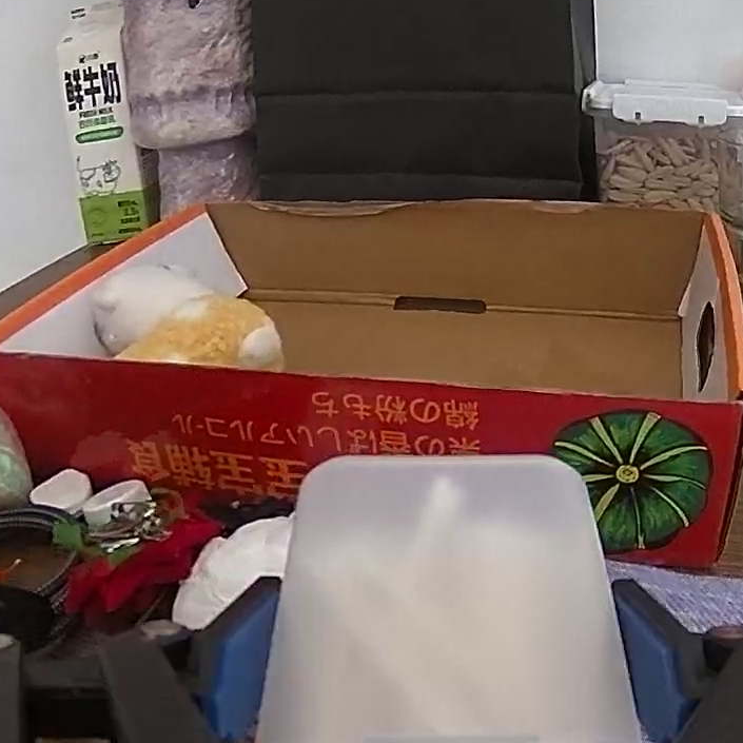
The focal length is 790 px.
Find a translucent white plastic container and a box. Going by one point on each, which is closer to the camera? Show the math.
Translucent white plastic container: at (444, 648), depth ≈ 10.5 cm
Box: at (584, 334), depth ≈ 45.2 cm
Compare the depths: 10.5 < 45.2
Closer: translucent white plastic container
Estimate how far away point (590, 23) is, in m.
0.544
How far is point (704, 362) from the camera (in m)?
0.333
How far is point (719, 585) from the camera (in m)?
0.212
